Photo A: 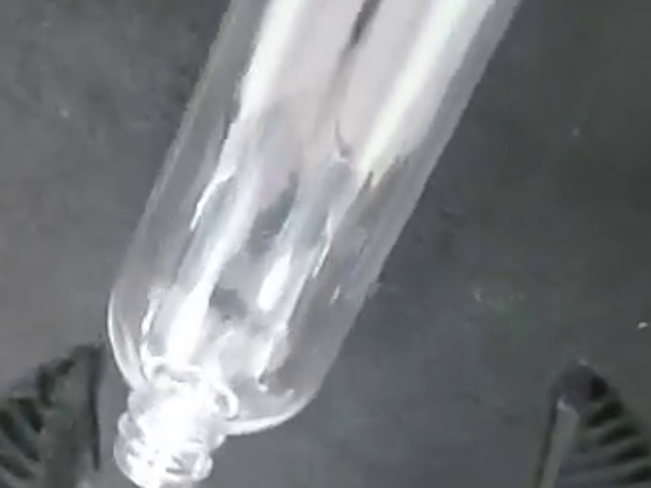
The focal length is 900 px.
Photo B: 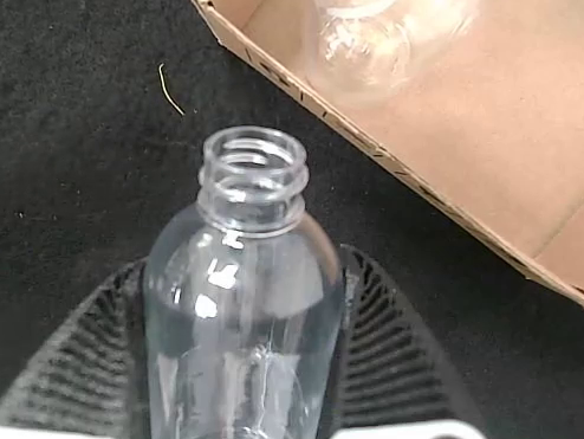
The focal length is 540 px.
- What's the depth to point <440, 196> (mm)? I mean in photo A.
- 178 millimeters
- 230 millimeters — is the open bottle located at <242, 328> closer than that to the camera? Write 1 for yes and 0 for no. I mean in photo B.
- 1
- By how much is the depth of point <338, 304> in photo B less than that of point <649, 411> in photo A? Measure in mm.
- 67 millimeters
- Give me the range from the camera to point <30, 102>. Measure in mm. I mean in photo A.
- 173 millimeters
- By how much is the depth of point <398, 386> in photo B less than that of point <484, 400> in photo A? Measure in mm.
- 93 millimeters
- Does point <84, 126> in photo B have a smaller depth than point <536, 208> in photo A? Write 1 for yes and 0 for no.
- 0
